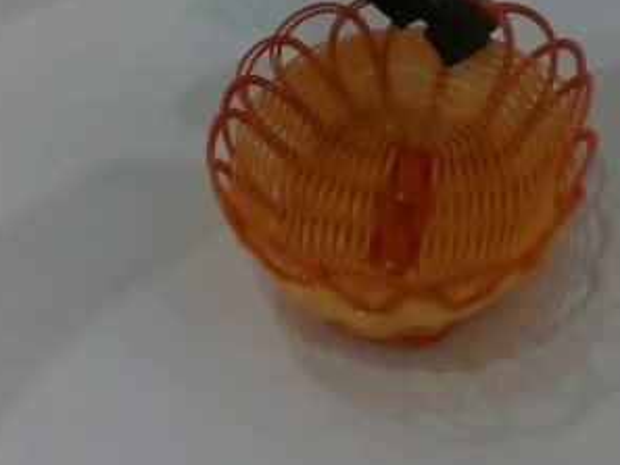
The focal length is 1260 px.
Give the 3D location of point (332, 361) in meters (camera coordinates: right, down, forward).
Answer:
(0.007, 0.039, 0.387)

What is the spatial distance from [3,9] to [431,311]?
324mm

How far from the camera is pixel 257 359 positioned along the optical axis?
0.390 m

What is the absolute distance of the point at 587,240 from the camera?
427mm

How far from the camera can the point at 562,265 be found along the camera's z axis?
1.370 ft

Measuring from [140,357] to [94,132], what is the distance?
14.1cm

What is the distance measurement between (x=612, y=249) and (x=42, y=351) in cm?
18.8

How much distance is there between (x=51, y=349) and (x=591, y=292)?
0.172 meters

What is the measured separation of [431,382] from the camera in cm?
37.8

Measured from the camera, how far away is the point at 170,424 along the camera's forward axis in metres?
0.371

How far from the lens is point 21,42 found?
1.889ft

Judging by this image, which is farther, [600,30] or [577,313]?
[600,30]

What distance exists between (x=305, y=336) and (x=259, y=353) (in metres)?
0.016

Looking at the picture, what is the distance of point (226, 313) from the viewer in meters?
0.409

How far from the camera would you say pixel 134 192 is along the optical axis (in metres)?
0.469

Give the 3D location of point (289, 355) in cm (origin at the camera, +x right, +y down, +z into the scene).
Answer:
(-0.6, 3.8, 39.1)

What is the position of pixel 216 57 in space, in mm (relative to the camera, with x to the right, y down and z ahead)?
(-41, -77, 549)

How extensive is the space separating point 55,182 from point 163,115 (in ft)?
0.192

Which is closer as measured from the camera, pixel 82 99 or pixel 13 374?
pixel 13 374

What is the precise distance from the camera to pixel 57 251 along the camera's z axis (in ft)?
1.456

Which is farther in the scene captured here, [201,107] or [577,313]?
[201,107]
